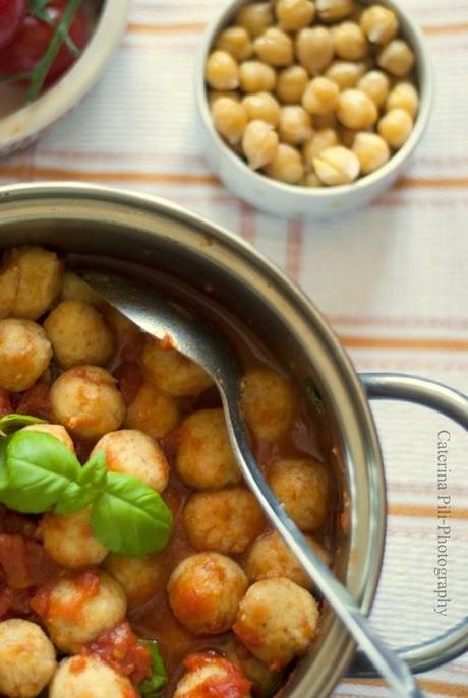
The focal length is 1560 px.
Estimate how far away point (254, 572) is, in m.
0.419
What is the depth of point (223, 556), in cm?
41.6
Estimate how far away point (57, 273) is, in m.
0.430
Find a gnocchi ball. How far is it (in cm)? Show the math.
Pixel: (277, 621)
Edge pixels: (273, 670), (281, 577)
Size in pixels = sqrt((281 - 273)^2 + (670 - 577)^2) = 93 px
Physical size: about 2.4 cm
Distance from the camera = focal length * physical size / size in pixels = 1560 * 2.4 / 93 = 40.3 cm
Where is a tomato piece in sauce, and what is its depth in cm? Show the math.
Pixel: (122, 652)
Edge pixels: (99, 636), (150, 672)
Size in pixels = sqrt((150 - 99)^2 + (672 - 636)^2) = 62 px
Physical size: about 1.6 cm
Distance from the camera = focal length * physical size / size in pixels = 1560 * 1.6 / 62 = 40.3 cm
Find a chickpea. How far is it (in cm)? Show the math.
Pixel: (259, 143)
Edge pixels: (258, 169), (260, 121)
Size in pixels = sqrt((260 - 258)^2 + (169 - 121)^2) = 48 px
Physical size: about 1.4 cm
Distance from the camera = focal length * physical size / size in pixels = 1560 * 1.4 / 48 = 45.5 cm
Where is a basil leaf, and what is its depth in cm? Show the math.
Pixel: (130, 517)
Edge pixels: (105, 486), (159, 550)
Size in pixels = sqrt((159 - 105)^2 + (550 - 486)^2) = 84 px
Physical size: about 2.2 cm
Distance from the camera = focal length * physical size / size in pixels = 1560 * 2.2 / 84 = 40.9 cm
